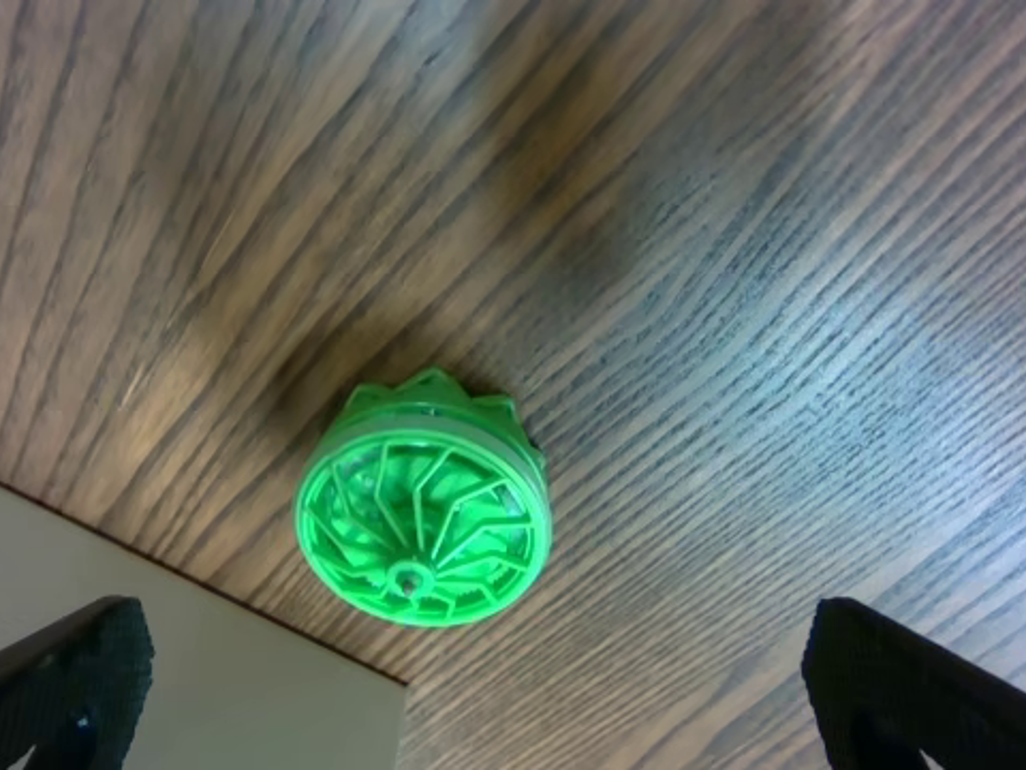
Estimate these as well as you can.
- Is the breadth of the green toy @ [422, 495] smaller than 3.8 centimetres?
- no
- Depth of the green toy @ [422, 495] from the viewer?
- about 13.2 centimetres
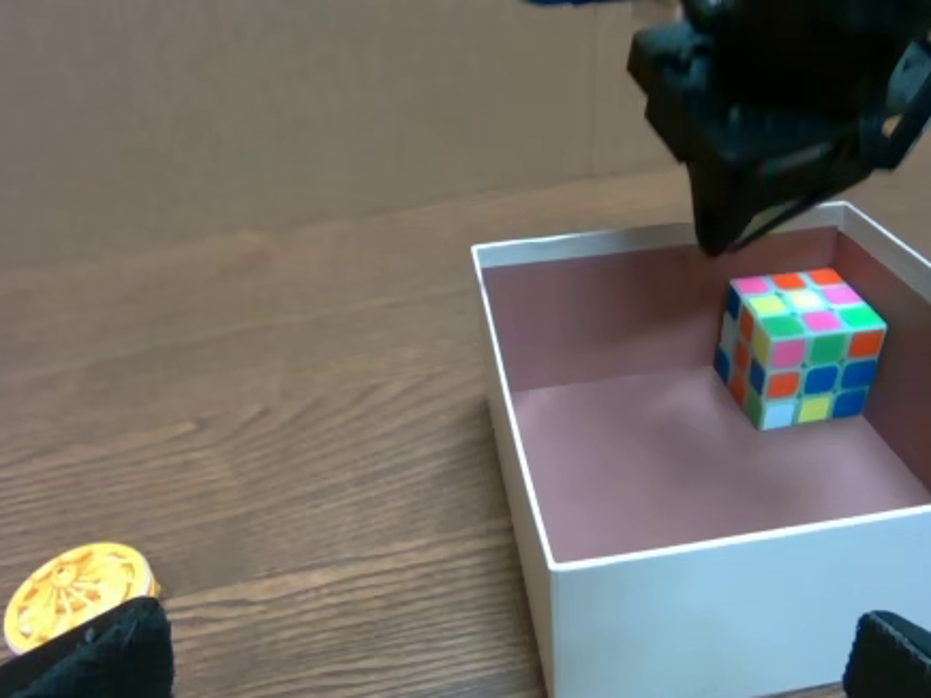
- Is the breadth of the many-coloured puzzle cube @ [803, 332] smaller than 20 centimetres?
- yes
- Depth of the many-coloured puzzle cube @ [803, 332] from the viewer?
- about 31.6 centimetres
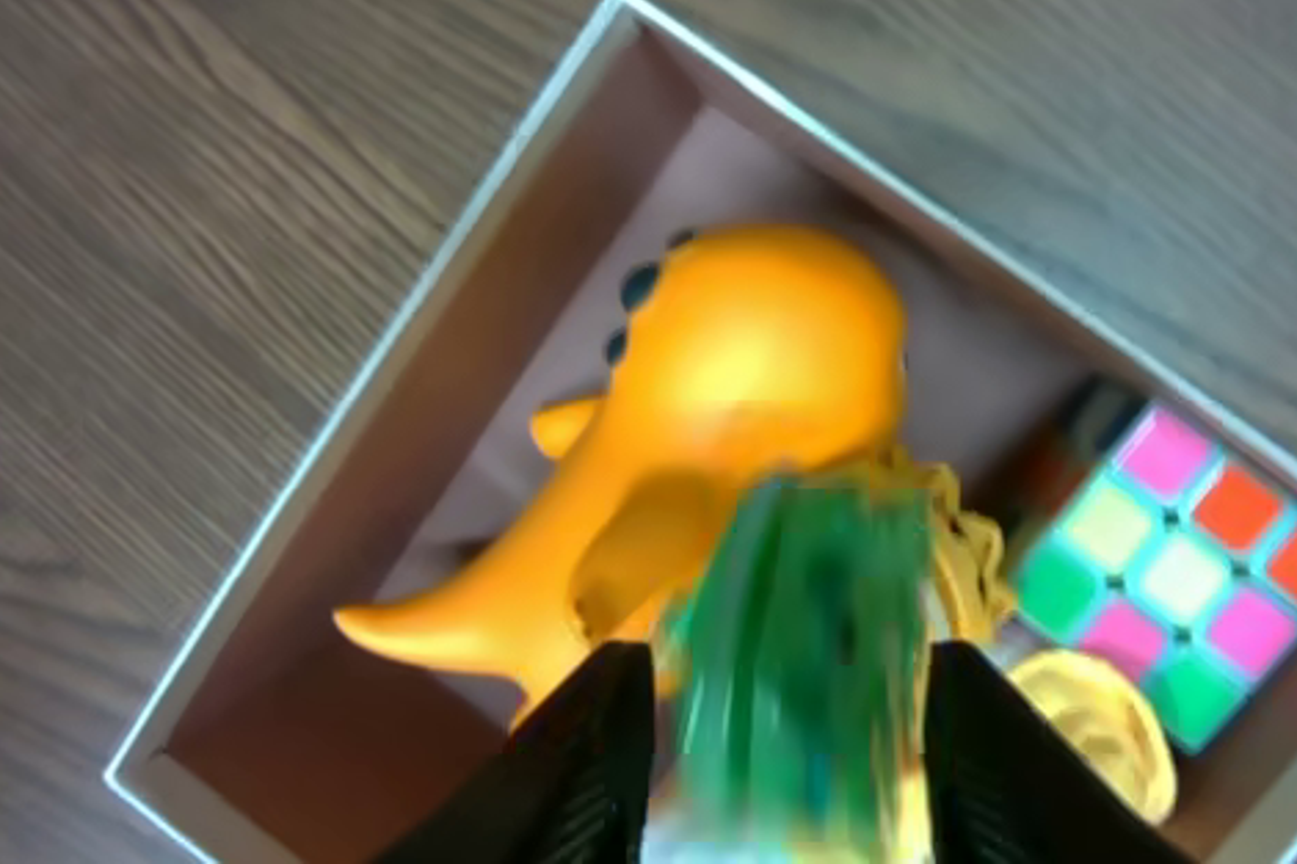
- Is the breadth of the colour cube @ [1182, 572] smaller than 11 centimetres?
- yes
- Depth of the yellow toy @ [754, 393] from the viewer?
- about 19.4 centimetres
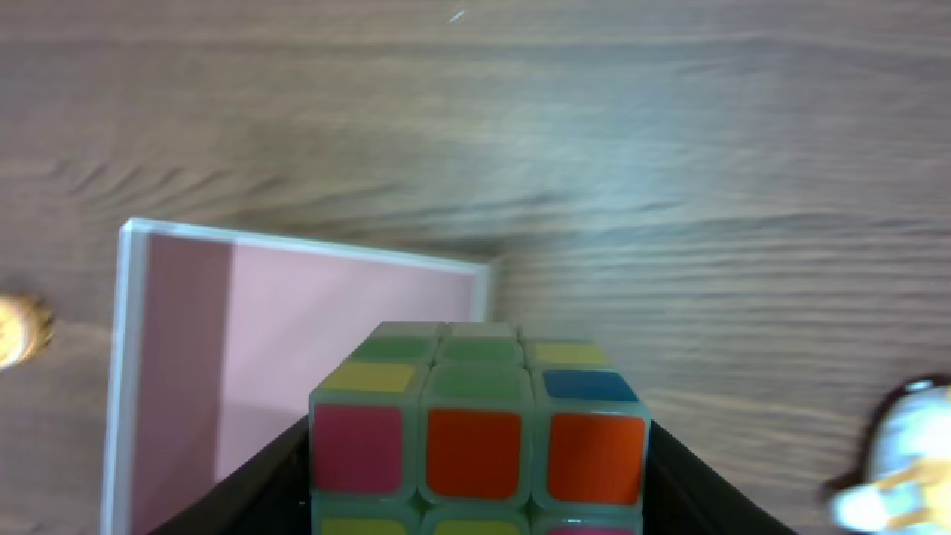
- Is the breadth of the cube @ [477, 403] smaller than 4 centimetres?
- yes
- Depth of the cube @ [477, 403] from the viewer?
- about 7.8 centimetres
